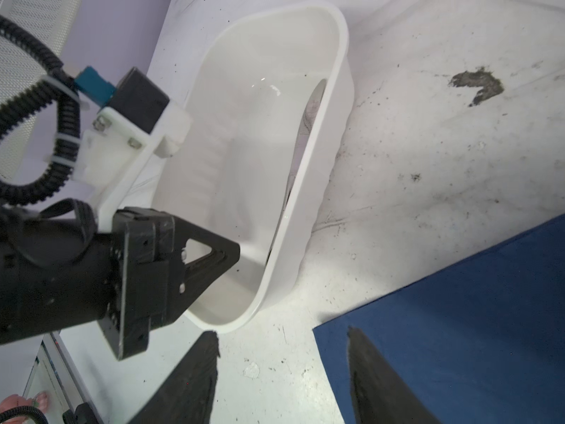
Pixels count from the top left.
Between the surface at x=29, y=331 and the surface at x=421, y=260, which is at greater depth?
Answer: the surface at x=421, y=260
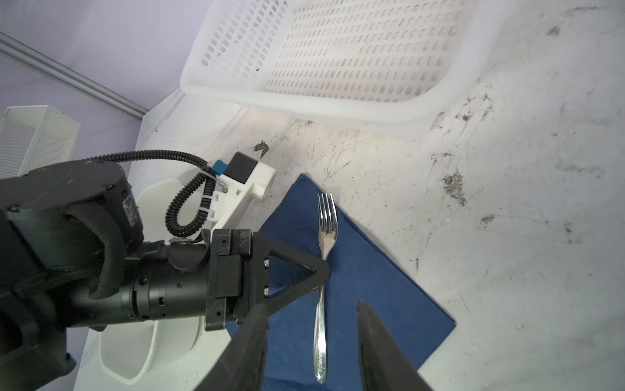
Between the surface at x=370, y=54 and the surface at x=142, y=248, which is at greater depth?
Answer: the surface at x=370, y=54
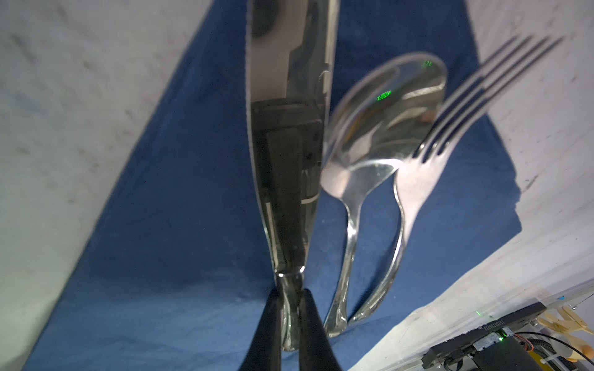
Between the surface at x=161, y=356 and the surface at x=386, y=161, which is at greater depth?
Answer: the surface at x=161, y=356
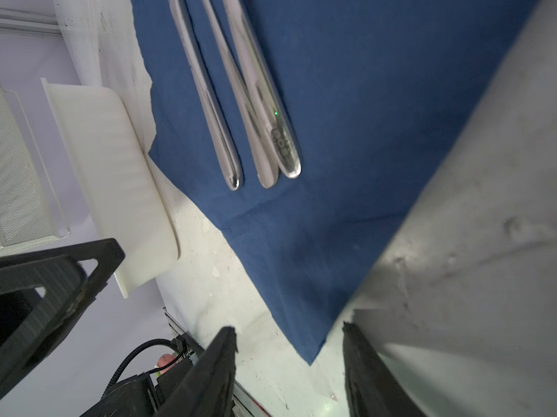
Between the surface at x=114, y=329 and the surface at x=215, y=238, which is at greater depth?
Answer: the surface at x=114, y=329
